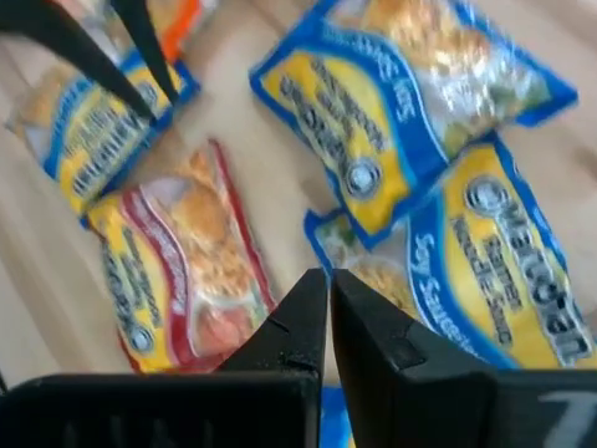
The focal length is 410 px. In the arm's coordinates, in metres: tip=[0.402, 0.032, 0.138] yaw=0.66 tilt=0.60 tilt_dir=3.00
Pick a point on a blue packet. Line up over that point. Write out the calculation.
Blue packet: at (393, 76)
Spot straight below the gripper: (407, 269)
Error right in the picture ≈ -0.002 m
Error up in the picture ≈ 0.095 m
Picture right, in the arm's axes = (cos(yaw), sin(yaw)) = (cos(0.66), sin(0.66)) = (0.790, 0.613)
Picture up, in the arm's axes = (-sin(yaw), cos(yaw)) = (-0.613, 0.790)
Move = error right × picture right + error up × picture up = -0.002 × (0.790, 0.613) + 0.095 × (-0.613, 0.790) = (-0.060, 0.074) m
New position = tip + move = (0.402, 0.032) + (-0.060, 0.074) = (0.342, 0.106) m
Distance to move = √((-0.060)² + 0.074²) = 0.095 m
Lined up to begin with (within 0.02 m)? 0.095 ≥ 0.02, so no
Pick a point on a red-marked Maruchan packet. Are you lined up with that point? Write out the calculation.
Red-marked Maruchan packet: at (183, 265)
Spot straight below the gripper: (407, 269)
Error right in the picture ≈ -0.137 m
Error up in the picture ≈ 0.000 m
Picture right, in the arm's axes = (cos(yaw), sin(yaw)) = (cos(0.66), sin(0.66)) = (0.790, 0.613)
Picture up, in the arm's axes = (-sin(yaw), cos(yaw)) = (-0.613, 0.790)
Move = error right × picture right + error up × picture up = -0.137 × (0.790, 0.613) + 0.000 × (-0.613, 0.790) = (-0.108, -0.084) m
New position = tip + move = (0.402, 0.032) + (-0.108, -0.084) = (0.294, -0.052) m
Distance to move = √((-0.108)² + (-0.084)²) = 0.137 m
Lined up (within 0.02 m)? 0.137 ≥ 0.02, so no
